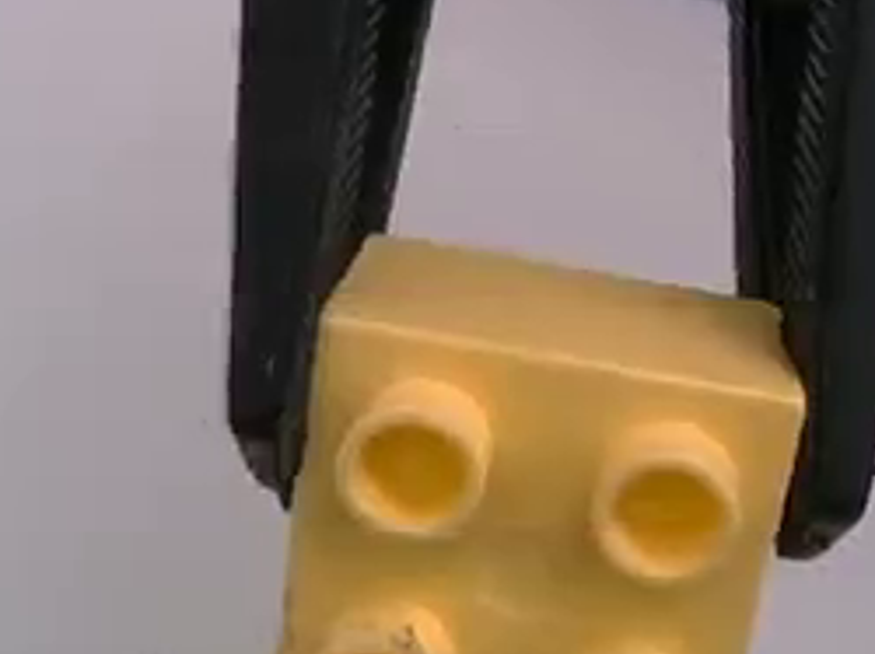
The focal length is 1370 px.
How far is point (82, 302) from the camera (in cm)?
35.4
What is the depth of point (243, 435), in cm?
8.9
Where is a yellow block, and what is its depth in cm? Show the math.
Location: (547, 473)
Edges: (295, 513), (756, 597)
Apparent span = √((756 - 295)² + (597 - 513)²) = 469 px
Physical span ≈ 3.1 cm
Distance = focal length × physical span / apparent span = 1370 × 3.1 / 469 = 9.1 cm
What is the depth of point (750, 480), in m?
0.09
